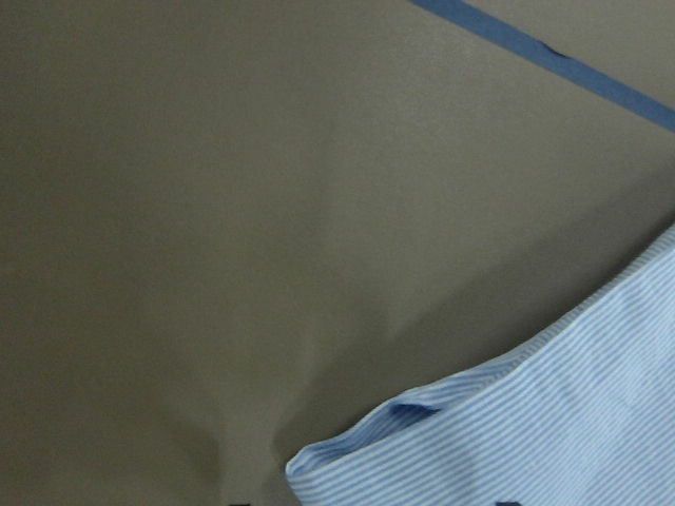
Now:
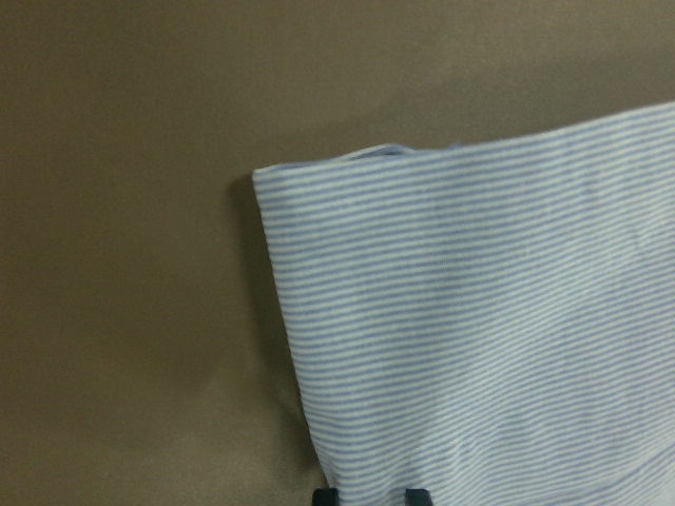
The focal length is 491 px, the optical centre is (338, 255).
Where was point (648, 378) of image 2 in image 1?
out of view
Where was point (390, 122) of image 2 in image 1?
[383, 371]
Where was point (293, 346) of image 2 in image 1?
out of view
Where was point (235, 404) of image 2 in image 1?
out of view
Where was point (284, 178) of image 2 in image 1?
[312, 479]
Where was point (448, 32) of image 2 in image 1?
[407, 280]
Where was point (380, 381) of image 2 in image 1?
out of view
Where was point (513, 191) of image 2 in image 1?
[503, 416]
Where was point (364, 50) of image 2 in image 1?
[344, 325]
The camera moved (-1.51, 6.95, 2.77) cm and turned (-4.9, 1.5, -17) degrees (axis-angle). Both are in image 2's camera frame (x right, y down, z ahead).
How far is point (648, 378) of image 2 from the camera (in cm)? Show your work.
Same point in image 1: out of view, so can't triangulate
Depth ≈ 17.1 cm
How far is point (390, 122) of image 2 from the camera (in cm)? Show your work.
Same point in image 1: (383, 371)
Lens distortion: small
Corrected for the turn = (383, 371) rotated by (4.9, -1.5, 17) degrees = (341, 334)
Parallax in y = 334 - 122 = 212 px
Pixels from centre = 334 - 255 = 79 px
Depth = (focal length × move down - pixels from centre × move ahead) / parallax = (491 × 6.95 - 79 × 2.77) / 212 = (3412.45 - 218.83) / 212 = 3193.62 / 212 = 15.1 cm
